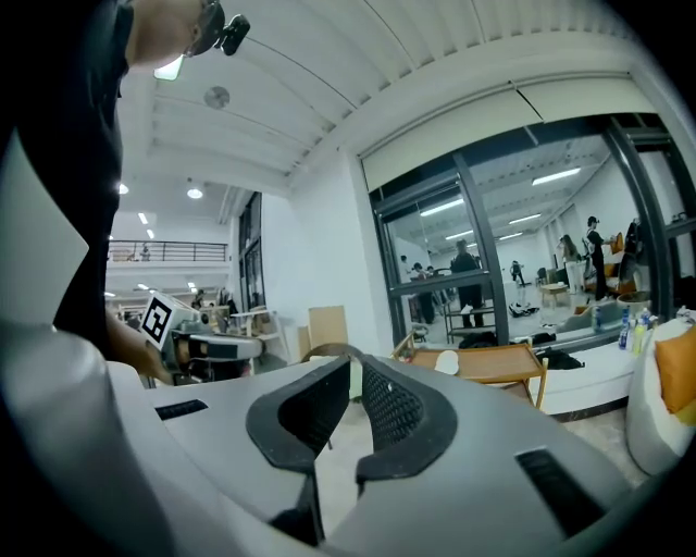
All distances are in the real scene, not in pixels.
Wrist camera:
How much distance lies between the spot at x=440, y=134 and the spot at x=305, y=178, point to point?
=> 1.68 m
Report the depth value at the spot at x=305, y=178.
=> 1.97 m
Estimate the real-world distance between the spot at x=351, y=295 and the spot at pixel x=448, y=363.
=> 0.96 m
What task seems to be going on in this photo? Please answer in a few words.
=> Handling or demonstrating robotic grippers
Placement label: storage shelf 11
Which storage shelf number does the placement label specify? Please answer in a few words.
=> Storage shelf 11
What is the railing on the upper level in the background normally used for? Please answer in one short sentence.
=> It is normally used to keep people from falling off the edge.
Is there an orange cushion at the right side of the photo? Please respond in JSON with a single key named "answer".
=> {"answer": "yes"}
